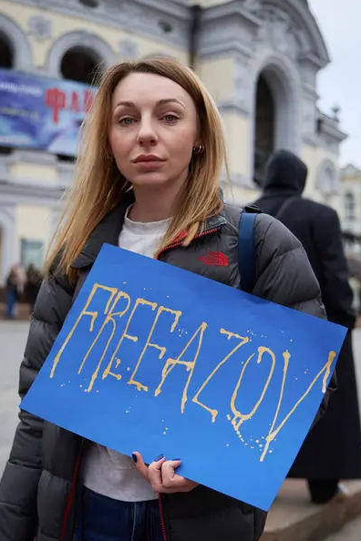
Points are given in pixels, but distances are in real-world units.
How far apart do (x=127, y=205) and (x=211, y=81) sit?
68.3 feet

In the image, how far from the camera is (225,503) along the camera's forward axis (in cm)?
131

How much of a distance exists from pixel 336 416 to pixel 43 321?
1952 millimetres

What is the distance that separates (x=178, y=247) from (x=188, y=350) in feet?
0.75

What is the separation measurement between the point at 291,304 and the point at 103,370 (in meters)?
0.42

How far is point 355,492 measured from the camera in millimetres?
3234

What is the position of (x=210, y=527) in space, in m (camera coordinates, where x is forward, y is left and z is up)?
(1.28, -0.06, -0.53)

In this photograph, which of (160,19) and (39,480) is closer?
(39,480)

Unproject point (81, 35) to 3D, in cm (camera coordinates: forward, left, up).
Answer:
(1910, 302, 719)

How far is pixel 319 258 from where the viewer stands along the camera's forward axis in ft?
9.94

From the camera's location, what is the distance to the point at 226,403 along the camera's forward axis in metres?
1.24

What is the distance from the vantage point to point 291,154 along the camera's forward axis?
3165mm

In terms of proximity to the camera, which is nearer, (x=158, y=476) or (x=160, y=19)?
(x=158, y=476)

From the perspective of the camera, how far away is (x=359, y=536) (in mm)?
2986

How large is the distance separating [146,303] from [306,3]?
82.1ft

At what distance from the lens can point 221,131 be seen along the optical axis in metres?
1.45

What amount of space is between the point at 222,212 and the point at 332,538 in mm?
2164

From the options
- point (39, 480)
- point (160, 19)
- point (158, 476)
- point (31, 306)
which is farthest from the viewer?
point (160, 19)

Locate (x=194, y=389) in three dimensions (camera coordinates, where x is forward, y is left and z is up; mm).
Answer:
(1262, -28, -240)

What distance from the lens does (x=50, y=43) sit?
1849 cm

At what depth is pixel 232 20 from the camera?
2100cm

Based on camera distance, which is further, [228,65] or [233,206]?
[228,65]

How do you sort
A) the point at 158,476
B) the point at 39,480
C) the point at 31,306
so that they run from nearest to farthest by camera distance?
the point at 158,476 < the point at 39,480 < the point at 31,306
